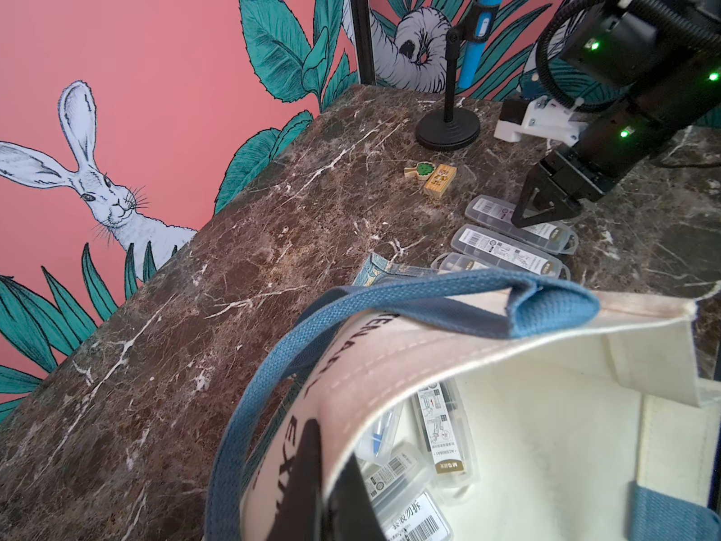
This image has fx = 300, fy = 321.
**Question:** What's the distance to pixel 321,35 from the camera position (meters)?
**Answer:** It's about 0.667 m away.

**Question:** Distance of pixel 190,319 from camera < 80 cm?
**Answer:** yes

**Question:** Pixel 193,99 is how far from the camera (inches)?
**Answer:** Pixel 193,99 sits about 19.1 in away.

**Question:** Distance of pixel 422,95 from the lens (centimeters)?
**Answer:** That's 71.0 cm.

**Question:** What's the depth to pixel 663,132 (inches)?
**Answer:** About 11.3 in.

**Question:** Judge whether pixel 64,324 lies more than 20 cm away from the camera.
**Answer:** yes

